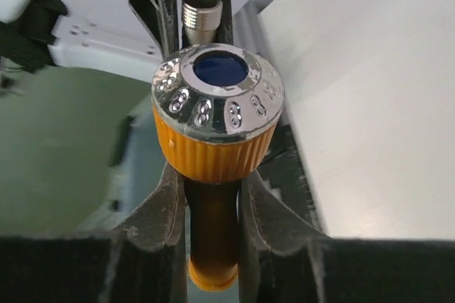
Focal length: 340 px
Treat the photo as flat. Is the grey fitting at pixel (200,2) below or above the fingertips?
Above.

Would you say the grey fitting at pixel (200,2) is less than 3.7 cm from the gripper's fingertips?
No.

